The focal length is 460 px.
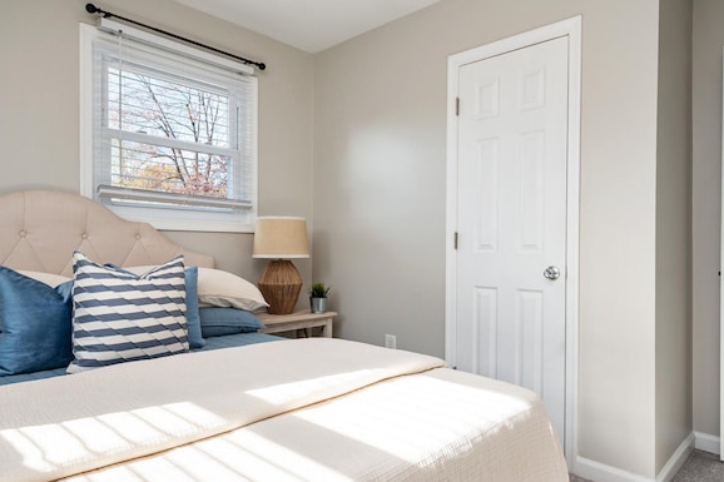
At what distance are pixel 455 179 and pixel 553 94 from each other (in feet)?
2.25

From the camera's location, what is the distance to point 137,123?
2.75 m

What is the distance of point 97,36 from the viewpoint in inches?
101

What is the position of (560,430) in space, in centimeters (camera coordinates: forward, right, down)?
(223, 98, 93)

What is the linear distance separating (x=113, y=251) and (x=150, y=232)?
0.24 m

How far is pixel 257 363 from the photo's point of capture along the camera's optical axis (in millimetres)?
1550

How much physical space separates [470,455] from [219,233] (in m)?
2.39

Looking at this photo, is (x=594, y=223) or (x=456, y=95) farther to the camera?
(x=456, y=95)

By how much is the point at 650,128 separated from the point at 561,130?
387 millimetres

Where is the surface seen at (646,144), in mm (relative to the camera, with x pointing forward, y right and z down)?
(2000, 1247, -421)

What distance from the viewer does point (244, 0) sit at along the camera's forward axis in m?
2.85

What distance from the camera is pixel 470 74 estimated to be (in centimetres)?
264

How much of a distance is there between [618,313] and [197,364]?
1.78 m

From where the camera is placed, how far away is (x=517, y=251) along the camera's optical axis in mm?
2415

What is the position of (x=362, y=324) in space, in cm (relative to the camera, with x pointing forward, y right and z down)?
(324, 1, 59)

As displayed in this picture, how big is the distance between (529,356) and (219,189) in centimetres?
218

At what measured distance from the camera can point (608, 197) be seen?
82.9 inches

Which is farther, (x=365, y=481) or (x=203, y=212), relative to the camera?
(x=203, y=212)

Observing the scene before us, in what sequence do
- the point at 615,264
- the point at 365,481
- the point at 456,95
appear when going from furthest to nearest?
the point at 456,95, the point at 615,264, the point at 365,481

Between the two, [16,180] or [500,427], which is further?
[16,180]

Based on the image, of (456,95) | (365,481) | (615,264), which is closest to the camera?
(365,481)

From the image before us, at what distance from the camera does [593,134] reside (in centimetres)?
216

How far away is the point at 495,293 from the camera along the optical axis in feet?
8.26
